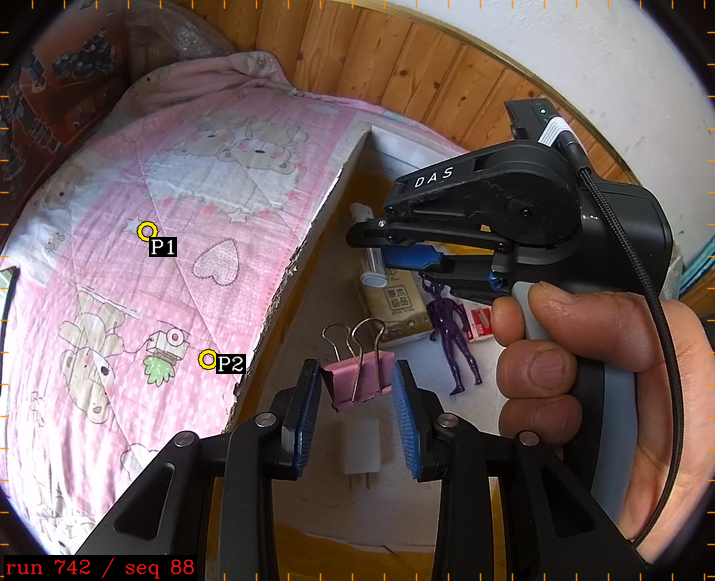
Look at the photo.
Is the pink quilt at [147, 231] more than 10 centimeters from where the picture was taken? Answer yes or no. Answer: yes
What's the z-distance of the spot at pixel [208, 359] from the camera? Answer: 19.8 centimeters
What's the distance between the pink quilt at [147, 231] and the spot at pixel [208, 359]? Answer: 16.1 centimeters
